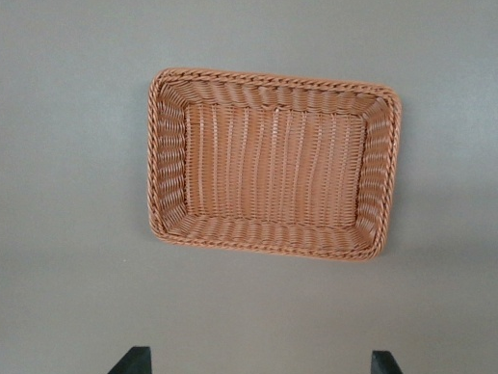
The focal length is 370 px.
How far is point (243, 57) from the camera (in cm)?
55.0
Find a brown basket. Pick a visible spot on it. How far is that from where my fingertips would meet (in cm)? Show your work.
Where the fingertips would meet: pixel (261, 371), depth ≈ 16.4 cm
Brown basket: pixel (270, 163), depth ≈ 57.8 cm
Ahead = object depth − fingertip depth = 57.8 − 16.4 = 41.4 cm
Right of the fingertips ≈ -1.3 cm
Down from the fingertips ≈ -16.5 cm
Distance = √(ahead² + right² + down²) = √(41.4² + (-1.3)² + (-16.5)²) = 44.6 cm
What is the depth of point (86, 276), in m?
0.627
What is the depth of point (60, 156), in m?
0.589
